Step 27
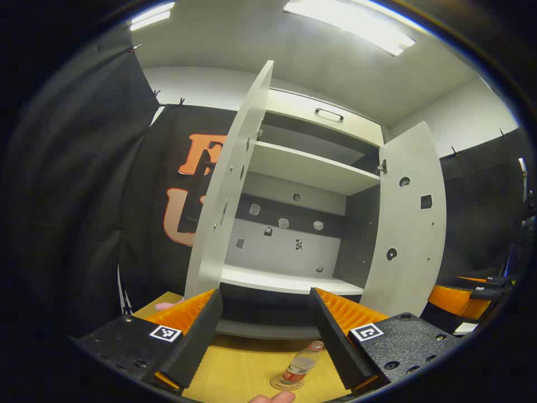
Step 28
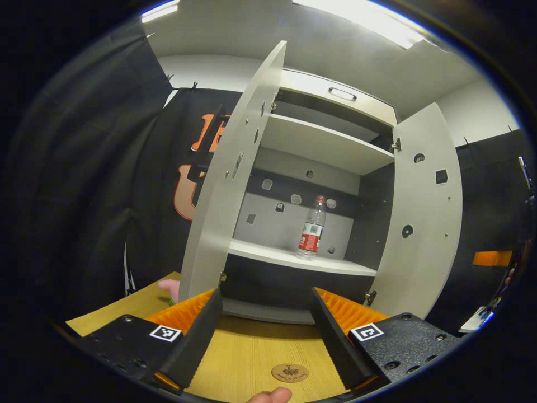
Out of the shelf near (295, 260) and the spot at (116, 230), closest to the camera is the shelf near (295, 260).
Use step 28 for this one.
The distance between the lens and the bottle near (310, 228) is 524 mm.
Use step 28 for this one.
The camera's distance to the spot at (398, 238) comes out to 414 mm.
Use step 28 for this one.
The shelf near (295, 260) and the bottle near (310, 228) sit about 116 mm from each other.
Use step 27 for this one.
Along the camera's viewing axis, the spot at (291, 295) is 676 mm out.
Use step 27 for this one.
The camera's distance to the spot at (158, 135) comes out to 911 mm.
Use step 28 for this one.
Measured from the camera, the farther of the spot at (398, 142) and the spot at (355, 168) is the spot at (355, 168).
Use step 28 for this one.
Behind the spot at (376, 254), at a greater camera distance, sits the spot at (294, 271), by 178 mm.
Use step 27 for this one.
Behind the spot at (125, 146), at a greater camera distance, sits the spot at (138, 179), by 137 mm.
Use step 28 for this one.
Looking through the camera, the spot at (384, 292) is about 377 mm away.
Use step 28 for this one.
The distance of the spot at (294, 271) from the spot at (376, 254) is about 337 mm.
